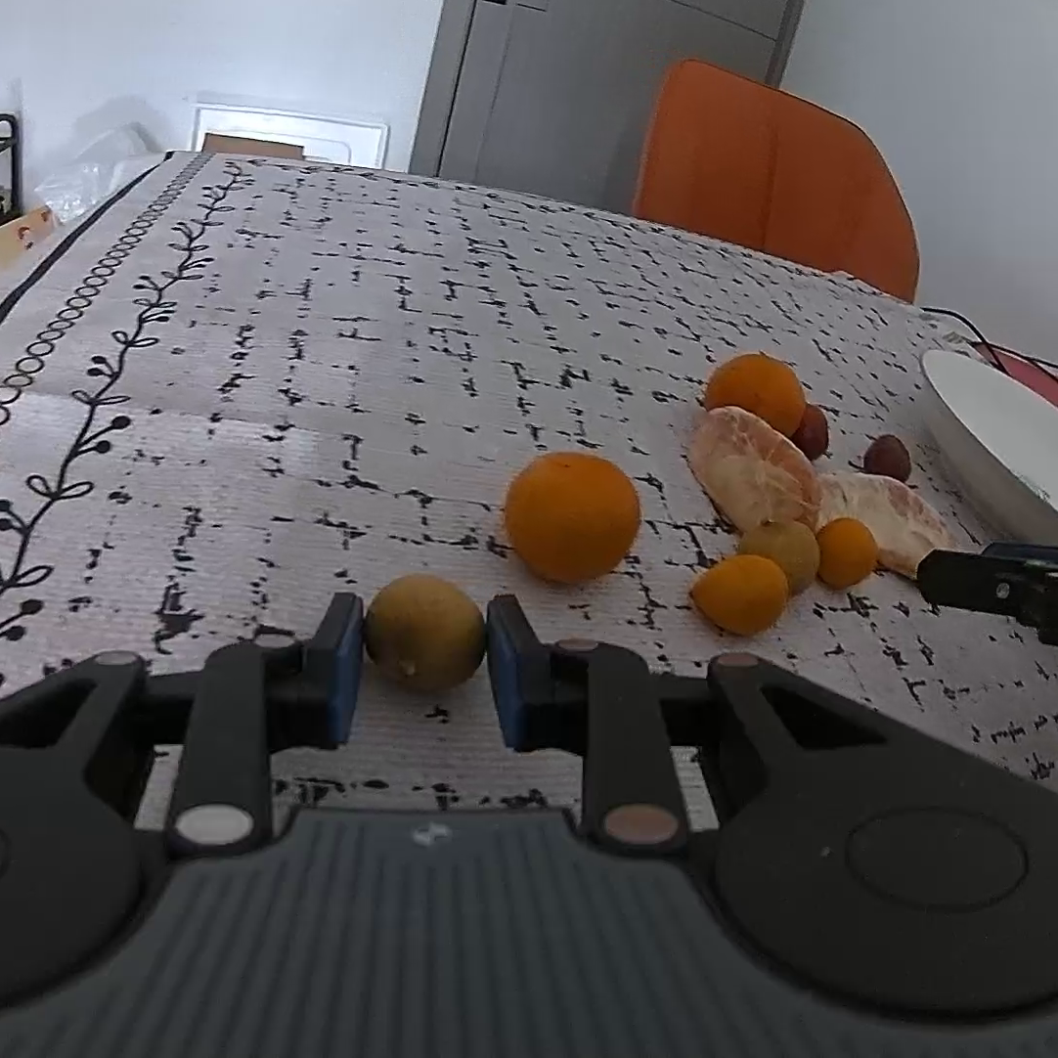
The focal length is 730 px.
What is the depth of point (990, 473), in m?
0.27
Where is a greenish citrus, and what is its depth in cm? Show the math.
Location: (425, 634)
Endpoints: (372, 599), (476, 668)
Span in the image = sqrt((476 - 372)^2 + (668 - 599)^2) = 125 px
Physical span: about 2.6 cm
Distance from the camera = focal length * physical span / span in the image = 730 * 2.6 / 125 = 15.2 cm
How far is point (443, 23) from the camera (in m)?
1.49
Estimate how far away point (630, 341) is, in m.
0.34
